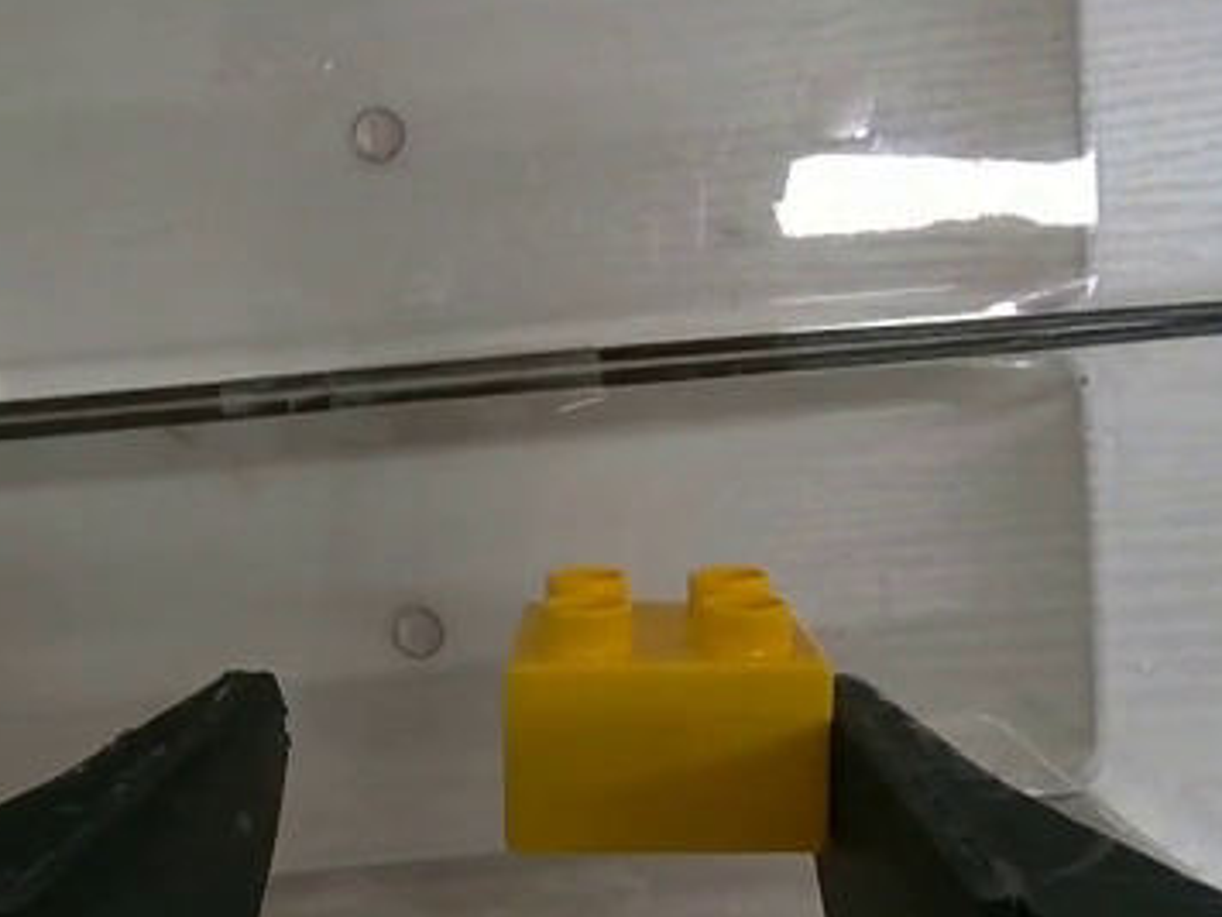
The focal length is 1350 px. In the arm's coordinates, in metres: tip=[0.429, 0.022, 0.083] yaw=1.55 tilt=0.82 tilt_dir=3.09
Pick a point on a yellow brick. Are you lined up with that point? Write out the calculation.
Yellow brick: pixel (664, 726)
Going straight down, the gripper lands at: (533, 701)
Offset right in the picture ≈ 0.012 m
Offset up in the picture ≈ 0.000 m
Picture right, in the arm's axes = (cos(yaw), sin(yaw)) = (cos(1.55), sin(1.55)) = (0.021, 1.000)
Picture up, in the arm's axes = (-sin(yaw), cos(yaw)) = (-1.000, 0.021)
Move = offset right × picture right + offset up × picture up = 0.012 × (0.021, 1.000) + 0.000 × (-1.000, 0.021) = (0.000, 0.012) m
Goal = tip + move = (0.429, 0.022) + (0.000, 0.012) = (0.429, 0.034) m
Length of the move = √(0.000² + 0.012²) = 0.012 m
Lined up (within 0.02 m)? 0.012 < 0.02, so yes
